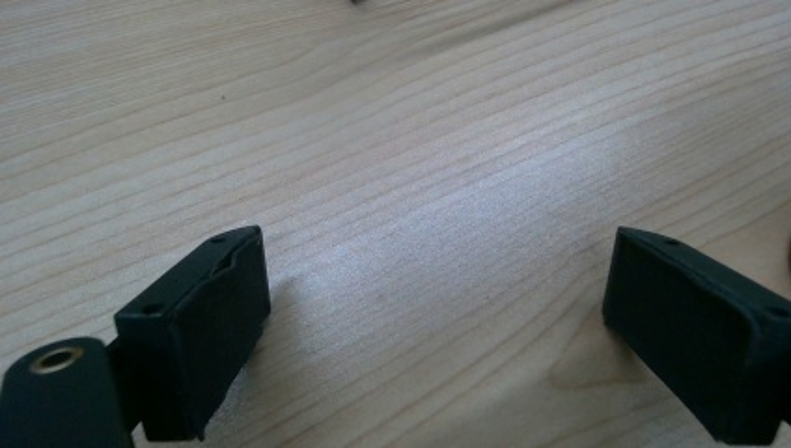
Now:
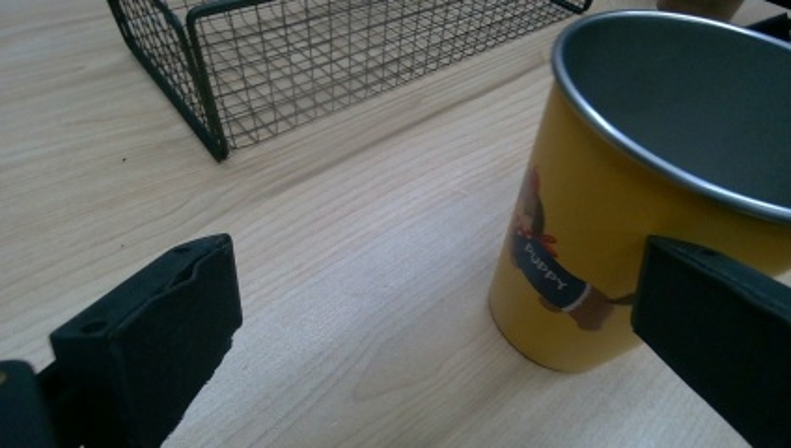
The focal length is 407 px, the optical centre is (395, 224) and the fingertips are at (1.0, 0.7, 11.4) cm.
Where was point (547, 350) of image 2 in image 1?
out of view
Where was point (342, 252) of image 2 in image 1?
[531, 149]
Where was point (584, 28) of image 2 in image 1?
out of view
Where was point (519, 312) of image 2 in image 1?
out of view
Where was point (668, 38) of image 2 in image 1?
out of view
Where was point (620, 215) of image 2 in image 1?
out of view
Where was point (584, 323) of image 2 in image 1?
out of view
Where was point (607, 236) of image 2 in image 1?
out of view
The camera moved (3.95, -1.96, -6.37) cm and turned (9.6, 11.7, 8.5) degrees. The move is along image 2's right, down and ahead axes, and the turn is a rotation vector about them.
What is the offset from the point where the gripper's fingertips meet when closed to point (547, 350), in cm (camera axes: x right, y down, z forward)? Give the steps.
Match in image 1: out of view, so can't triangulate
Depth by eye ≈ 15.5 cm
Right of the camera = (x - centre x) * depth / focal length = (547 - 395) * 15.5 / 407 = 5.8 cm
Down from the camera = (y - centre y) * depth / focal length = (350 - 224) * 15.5 / 407 = 4.8 cm
Offset = (right, down, depth) - fingertips = (5.8, 4.8, 15.5) - (1.0, 0.7, 11.4) = (4.8, 4.1, 4.1) cm
Would the fingertips close on that exact spot? no
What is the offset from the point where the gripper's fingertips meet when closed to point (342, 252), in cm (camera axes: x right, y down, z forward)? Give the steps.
Match in image 1: (531, 149)
Lens distortion: small
With the camera's turn undone = (531, 149) rotated by (-9.6, -11.7, -8.5) degrees = (435, 208)
Disparity in x = 435 - 342 = 93 px
Pixels from centre = 435 - 395 = 40 px
Depth = (focal length * move right - pixels from centre * move ahead) / disparity = (407 * 3.95 - 40 * (-6.37)) / 93 = (1607.65 - (-254.8)) / 93 = 1862.45 / 93 = 20.0 cm
Right of the camera = (x - centre x) * depth / focal length = (342 - 395) * 20.0 / 407 = -2.6 cm
Down from the camera = (y - centre y) * depth / focal length = (252 - 224) * 20.0 / 407 = 1.4 cm
Offset = (right, down, depth) - fingertips = (-2.6, 1.4, 20.0) - (1.0, 0.7, 11.4) = (-3.6, 0.7, 8.6) cm
Would the fingertips close on that exact spot? no
